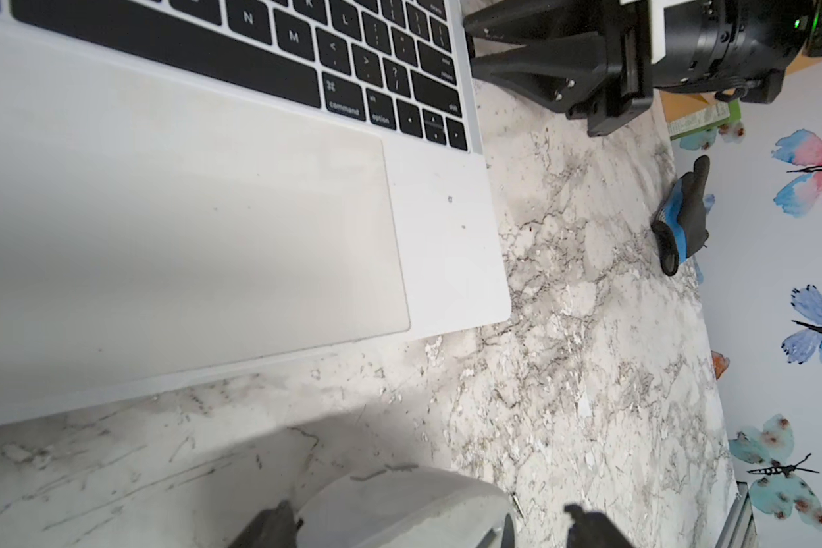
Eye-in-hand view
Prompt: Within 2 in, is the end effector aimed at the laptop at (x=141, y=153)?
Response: nope

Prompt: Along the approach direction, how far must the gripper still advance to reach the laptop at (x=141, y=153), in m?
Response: Along where the gripper points, the separation between its tips and the laptop at (x=141, y=153) is 0.071 m.

